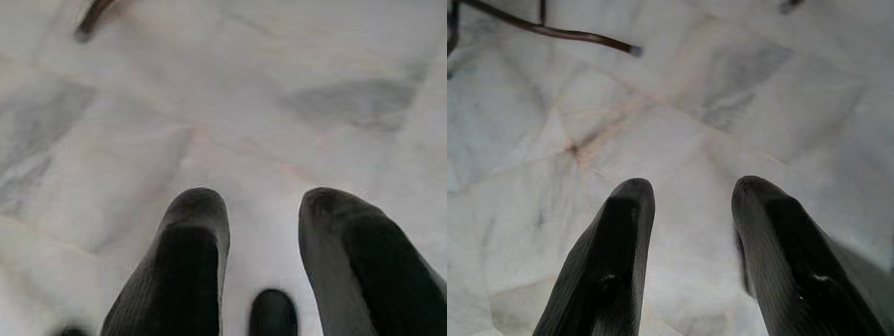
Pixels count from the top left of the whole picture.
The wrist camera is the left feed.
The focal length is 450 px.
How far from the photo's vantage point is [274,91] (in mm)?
704

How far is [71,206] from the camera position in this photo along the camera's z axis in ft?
2.306

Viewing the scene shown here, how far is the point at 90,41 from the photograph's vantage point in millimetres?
786

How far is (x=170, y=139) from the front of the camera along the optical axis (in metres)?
0.705

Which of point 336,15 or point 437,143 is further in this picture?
point 336,15

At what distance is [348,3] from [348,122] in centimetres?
22.5

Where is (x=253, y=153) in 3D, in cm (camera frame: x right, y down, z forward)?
(4.3, -2.1, 68.1)

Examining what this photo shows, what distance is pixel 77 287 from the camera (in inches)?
26.48

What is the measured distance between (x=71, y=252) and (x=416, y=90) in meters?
0.582

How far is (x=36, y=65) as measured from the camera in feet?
2.594

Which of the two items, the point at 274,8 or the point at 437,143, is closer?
the point at 437,143

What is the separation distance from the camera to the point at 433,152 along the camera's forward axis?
2.139 feet

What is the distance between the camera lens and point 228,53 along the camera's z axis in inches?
28.94

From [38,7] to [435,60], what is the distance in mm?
692

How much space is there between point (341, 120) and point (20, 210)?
1.731 ft

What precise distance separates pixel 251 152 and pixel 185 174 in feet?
0.351

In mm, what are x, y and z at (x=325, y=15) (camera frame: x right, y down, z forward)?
(169, -253, 753)

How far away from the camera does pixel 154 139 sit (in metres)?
0.709

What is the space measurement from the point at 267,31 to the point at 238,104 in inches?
5.54

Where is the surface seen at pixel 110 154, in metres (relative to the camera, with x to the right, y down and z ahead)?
(-0.183, -0.021, 0.715)
